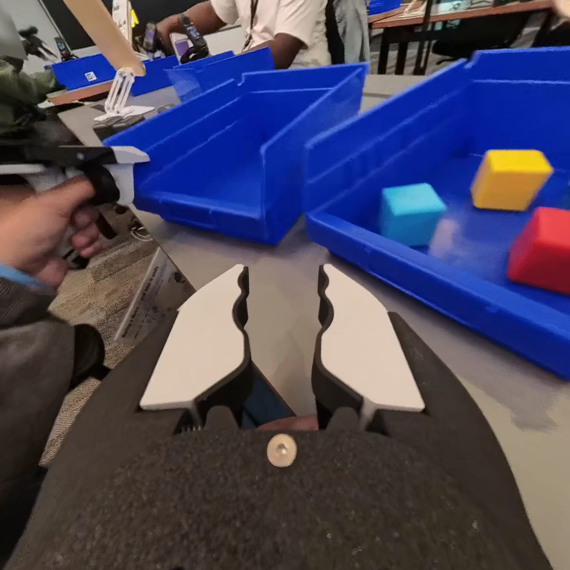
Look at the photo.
From the lens, the red cube @ (543,250) is about 16 centimeters away.
Measured from the camera, the cyan cube @ (408,213) sits behind the blue bin @ (416,277) by 4 centimeters.
Between the yellow cube @ (508,182) and the surface at (40,416), the lens is nearest to the surface at (40,416).
Between the surface at (170,216) and the surface at (261,277), the object deeper in the scene is the surface at (170,216).
The range from the camera to the empty bin @ (215,213) is 23 centimeters.
